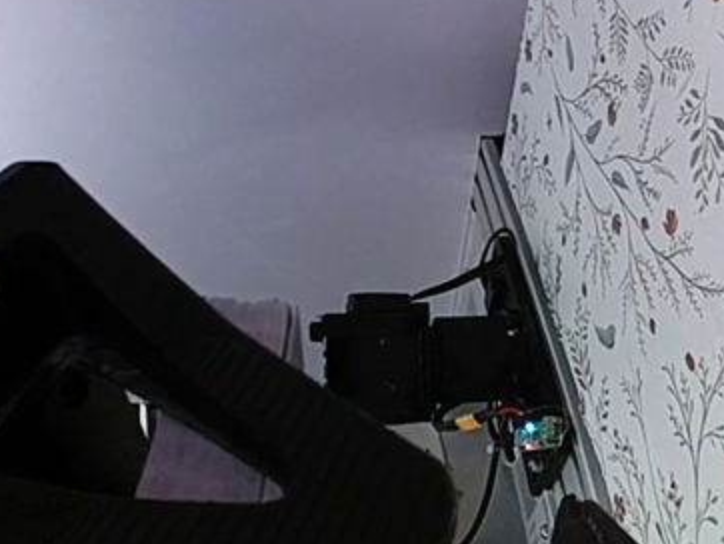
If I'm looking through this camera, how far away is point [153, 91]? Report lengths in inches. It's about 22.4 inches away.
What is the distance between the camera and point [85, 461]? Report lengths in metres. The depth is 0.105 metres.
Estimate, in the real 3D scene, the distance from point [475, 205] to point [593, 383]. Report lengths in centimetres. My estimate is 31.8 centimetres.
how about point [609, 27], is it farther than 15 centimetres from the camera yes
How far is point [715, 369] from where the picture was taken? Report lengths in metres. 0.239 metres or so.
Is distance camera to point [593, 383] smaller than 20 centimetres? no
